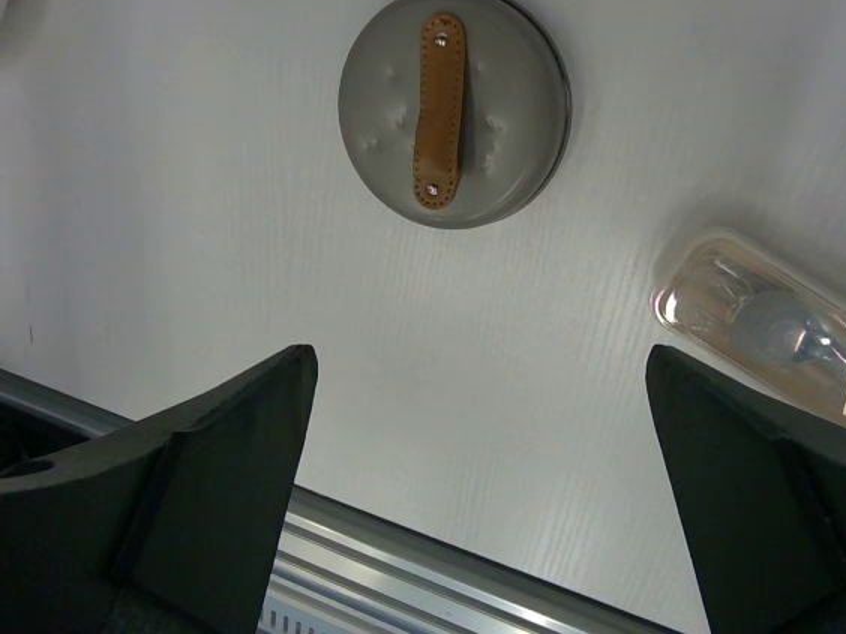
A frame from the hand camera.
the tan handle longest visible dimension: 8.3 cm
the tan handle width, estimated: 1.8 cm
